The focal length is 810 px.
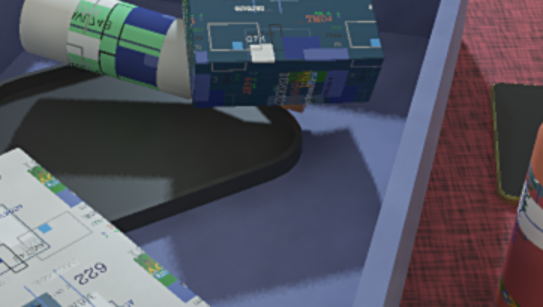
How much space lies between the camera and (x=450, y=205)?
0.596 metres

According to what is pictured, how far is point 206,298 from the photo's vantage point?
1.718 feet

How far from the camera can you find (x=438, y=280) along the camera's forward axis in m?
0.537

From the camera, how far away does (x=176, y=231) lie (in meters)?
0.574

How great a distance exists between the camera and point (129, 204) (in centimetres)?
59.3
